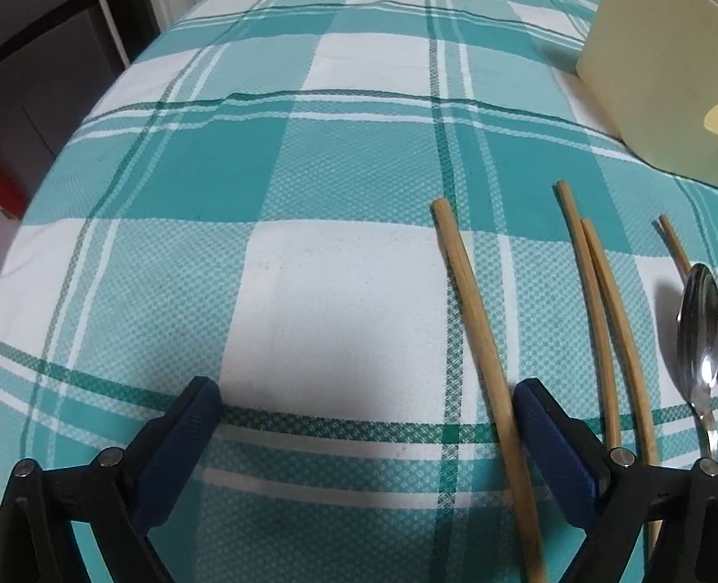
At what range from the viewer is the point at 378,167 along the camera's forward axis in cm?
15.4

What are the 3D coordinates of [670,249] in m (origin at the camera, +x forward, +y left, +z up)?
(0.136, -0.165, 0.021)

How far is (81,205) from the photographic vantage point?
15.0 centimetres

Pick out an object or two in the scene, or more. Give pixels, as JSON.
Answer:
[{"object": "spoons", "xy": [702, 325]}]

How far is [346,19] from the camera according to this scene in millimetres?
231

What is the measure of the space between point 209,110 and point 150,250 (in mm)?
98

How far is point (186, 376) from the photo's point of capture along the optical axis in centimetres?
11.3

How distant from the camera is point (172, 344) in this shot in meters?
0.119

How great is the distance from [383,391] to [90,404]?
0.114 meters

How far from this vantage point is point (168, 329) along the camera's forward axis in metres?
0.121

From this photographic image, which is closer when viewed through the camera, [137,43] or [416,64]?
[416,64]

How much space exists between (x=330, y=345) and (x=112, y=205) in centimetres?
13.6

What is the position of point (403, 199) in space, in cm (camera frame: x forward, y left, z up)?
(14.5, -1.9, 3.9)

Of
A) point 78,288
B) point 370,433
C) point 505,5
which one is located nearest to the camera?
point 370,433

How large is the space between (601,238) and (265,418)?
0.160m

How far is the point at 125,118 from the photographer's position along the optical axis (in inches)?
7.15

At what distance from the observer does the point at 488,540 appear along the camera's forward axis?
0.089 m

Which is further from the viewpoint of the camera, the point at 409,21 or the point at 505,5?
the point at 505,5
